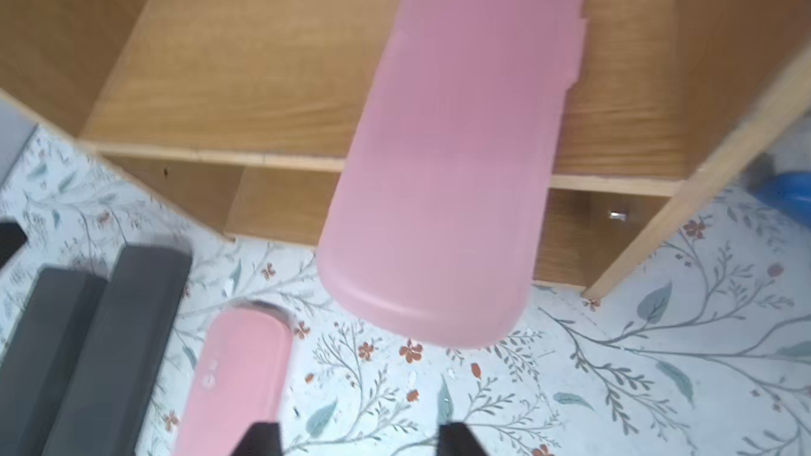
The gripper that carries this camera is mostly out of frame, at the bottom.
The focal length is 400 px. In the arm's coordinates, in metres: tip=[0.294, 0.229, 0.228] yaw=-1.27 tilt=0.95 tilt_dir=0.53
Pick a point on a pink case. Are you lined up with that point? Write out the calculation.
Pink case: at (428, 248)
Where the gripper would land if lowered straight down: (452, 437)
Gap right in the picture ≈ 0.016 m (measured in the arm's xy plane; from this camera angle, the point appears left of the landing spot)
Gap up in the picture ≈ 0.056 m
Picture right, in the arm's axes = (cos(yaw), sin(yaw)) = (cos(-1.27), sin(-1.27)) = (0.296, -0.955)
Picture up, in the arm's axes = (-sin(yaw), cos(yaw)) = (0.955, 0.296)
Move = gap right × picture right + gap up × picture up = 0.016 × (0.296, -0.955) + 0.056 × (0.955, 0.296) = (0.058, 0.001) m
Target = tip + move = (0.294, 0.229) + (0.058, 0.001) = (0.352, 0.230) m
Length of the move = √(0.058² + 0.001²) = 0.058 m
Lined up (within 0.02 m)? 0.058 ≥ 0.02, so no
